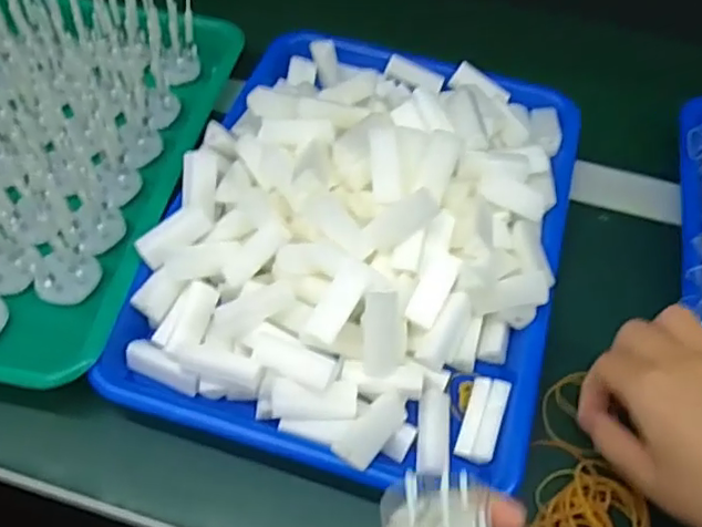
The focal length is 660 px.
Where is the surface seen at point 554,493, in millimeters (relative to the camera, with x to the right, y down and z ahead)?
(109, 124, 352)

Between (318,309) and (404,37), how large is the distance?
28.00 inches

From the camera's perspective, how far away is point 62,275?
402 millimetres

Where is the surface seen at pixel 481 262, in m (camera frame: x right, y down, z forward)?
(0.077, 0.000, 0.387)

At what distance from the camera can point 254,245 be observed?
1.292ft

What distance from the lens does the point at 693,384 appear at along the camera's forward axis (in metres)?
0.308

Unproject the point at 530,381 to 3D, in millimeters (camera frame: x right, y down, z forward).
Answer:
(101, 66, 369)

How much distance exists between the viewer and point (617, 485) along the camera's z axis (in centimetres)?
35.1

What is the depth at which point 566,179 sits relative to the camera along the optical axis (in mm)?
456

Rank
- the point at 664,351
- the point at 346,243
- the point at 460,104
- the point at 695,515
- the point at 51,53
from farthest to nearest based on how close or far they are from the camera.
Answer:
1. the point at 51,53
2. the point at 460,104
3. the point at 346,243
4. the point at 664,351
5. the point at 695,515

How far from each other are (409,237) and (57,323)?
0.220 meters

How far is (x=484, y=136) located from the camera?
0.426m

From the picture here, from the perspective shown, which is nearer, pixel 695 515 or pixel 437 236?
pixel 695 515

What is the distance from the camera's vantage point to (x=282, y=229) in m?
0.391

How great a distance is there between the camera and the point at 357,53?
0.502 m

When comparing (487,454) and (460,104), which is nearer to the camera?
(487,454)

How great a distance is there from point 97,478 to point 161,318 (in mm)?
94

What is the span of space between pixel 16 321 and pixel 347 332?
0.668 ft

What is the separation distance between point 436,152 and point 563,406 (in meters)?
0.170

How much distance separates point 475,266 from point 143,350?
0.199 meters

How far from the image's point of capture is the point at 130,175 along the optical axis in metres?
0.458

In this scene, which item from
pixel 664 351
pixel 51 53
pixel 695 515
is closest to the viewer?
pixel 695 515

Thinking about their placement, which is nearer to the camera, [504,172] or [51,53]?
[504,172]
